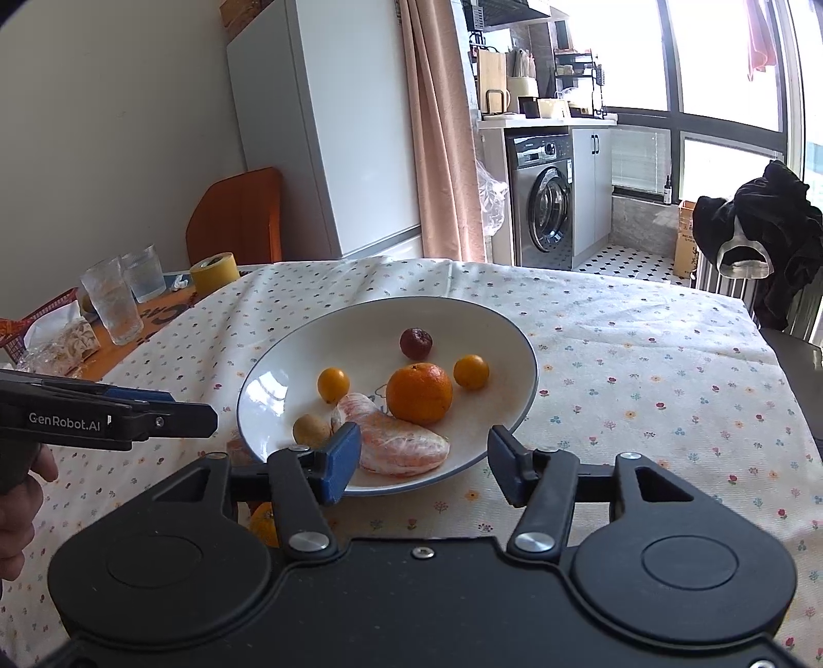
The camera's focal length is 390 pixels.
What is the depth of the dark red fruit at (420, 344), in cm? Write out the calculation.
Actual size ≈ 2.6 cm
Edge pixels: (399, 344), (432, 344)
Size in pixels = 432 - 399 = 33 px
Distance from the camera = focal length * actual size / size in pixels = 390 * 2.6 / 33 = 30.7 cm
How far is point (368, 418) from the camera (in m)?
0.235
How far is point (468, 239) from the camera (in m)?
1.321
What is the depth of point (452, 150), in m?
1.154
